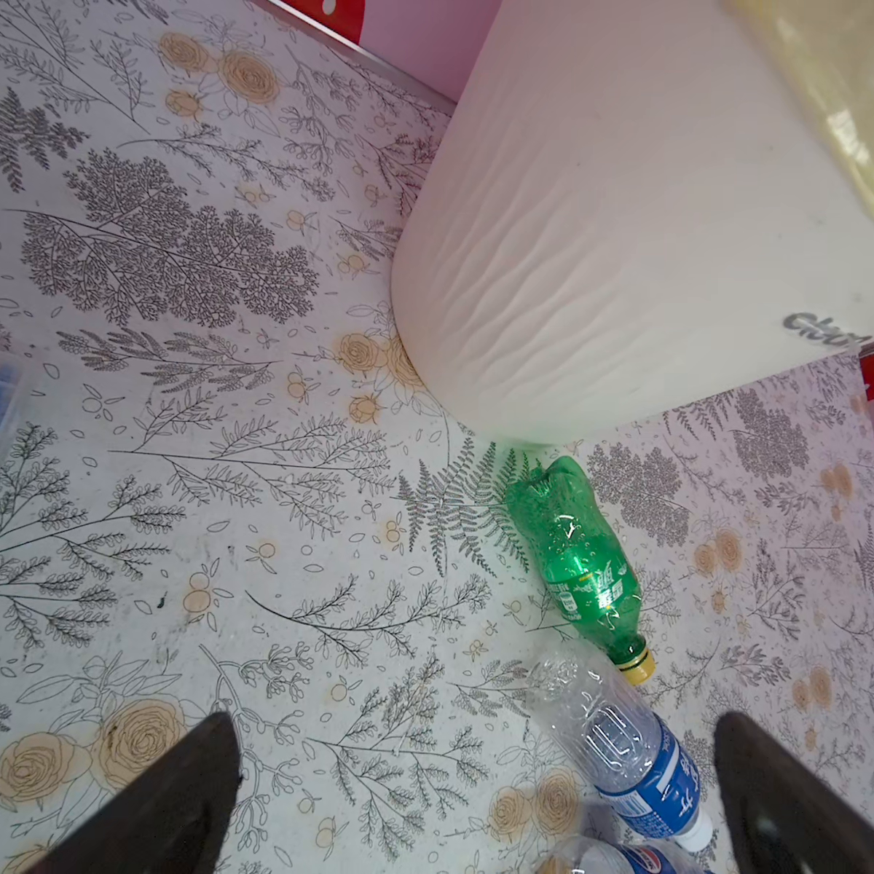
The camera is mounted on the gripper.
1. Quick check: fingertips to the green bottle at <582, 559>, along the approach axis, how far? Tell me briefly.
The green bottle at <582, 559>: 8.2 in.
2. Does the end effector have to travel left to line up with the green bottle at <582, 559>?
No.
